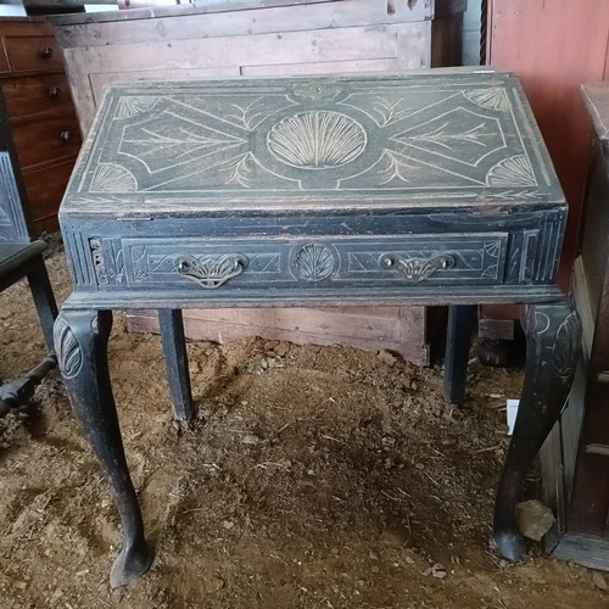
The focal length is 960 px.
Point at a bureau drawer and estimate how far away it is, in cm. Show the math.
Location: (301, 262)
Endpoints: (93, 266), (506, 255)
Apparent size = √((506 - 93)² + (266 - 255)²) = 413 px
Real size ≈ 70.1 cm
Depth = focal length × real size / apparent size = 960 × 70.1 / 413 = 162.9 cm
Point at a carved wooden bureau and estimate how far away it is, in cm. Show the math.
Location: (311, 230)
Endpoints: (66, 245), (563, 212)
Apparent size = √((563 - 66)² + (245 - 212)²) = 498 px
Real size ≈ 85.4 cm
Depth = focal length × real size / apparent size = 960 × 85.4 / 498 = 164.6 cm
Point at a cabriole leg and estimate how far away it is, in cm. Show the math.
Location: (102, 426)
Endpoints: (73, 312), (139, 575)
Apparent size = √((139 - 73)² + (575 - 312)²) = 271 px
Real size ≈ 48.7 cm
Depth = focal length × real size / apparent size = 960 × 48.7 / 271 = 172.5 cm
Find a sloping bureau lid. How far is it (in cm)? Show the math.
Location: (314, 146)
Endpoints: (80, 154), (541, 139)
Apparent size = √((541 - 80)² + (154 - 139)²) = 461 px
Real size ≈ 81.4 cm
Depth = focal length × real size / apparent size = 960 × 81.4 / 461 = 169.5 cm
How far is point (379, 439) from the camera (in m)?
2.269
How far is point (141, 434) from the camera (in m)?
2.337
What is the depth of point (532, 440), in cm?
170.6
